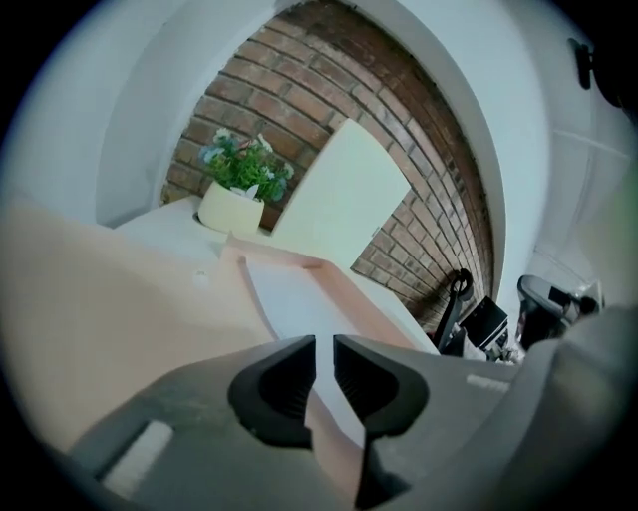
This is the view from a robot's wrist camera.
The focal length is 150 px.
**Question:** How far is the sheet at (298, 304) from where the picture was taken?
**Answer:** around 8.3 inches

**Question:** Of the spot at (231, 296) and the spot at (391, 206), which one is farther from the camera?
**Answer:** the spot at (391, 206)

**Question:** Along the optical axis, what's the offset from the spot at (240, 346) to the spot at (226, 264)?
**Answer:** around 2.8 inches

**Question:** What's the range from the camera to the spot at (443, 239)?
**Answer:** around 22.8 inches

**Question:** Depth estimate for the spot at (284, 223), please.
**Answer:** around 12.5 inches

